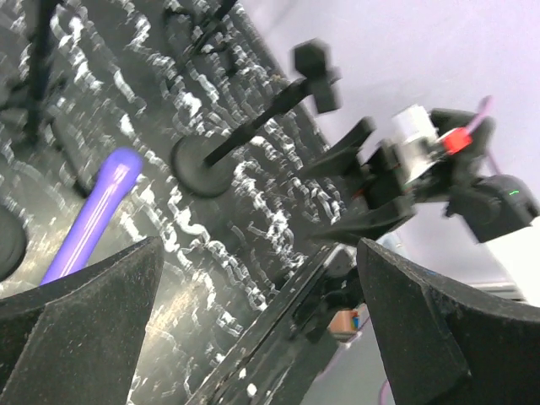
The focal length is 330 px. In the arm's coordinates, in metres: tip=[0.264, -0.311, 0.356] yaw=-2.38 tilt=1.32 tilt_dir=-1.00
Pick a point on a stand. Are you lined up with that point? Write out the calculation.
Stand: pixel (203, 164)
Spot straight below the gripper: (96, 301)
Gap right in the picture ≈ 0.114 m
Gap up in the picture ≈ 0.215 m
Picture right, in the arm's axes = (cos(yaw), sin(yaw)) = (cos(-2.38), sin(-2.38)) = (-0.724, -0.690)
Picture up, in the arm's axes = (-sin(yaw), cos(yaw)) = (0.690, -0.724)
Move = gap right × picture right + gap up × picture up = 0.114 × (-0.724, -0.690) + 0.215 × (0.690, -0.724) = (0.066, -0.234) m
New position = tip + move = (0.264, -0.311) + (0.066, -0.234) = (0.330, -0.545) m
Distance to move = √(0.066² + (-0.234)²) = 0.243 m
Lined up (within 0.02 m)? 0.243 ≥ 0.02, so no
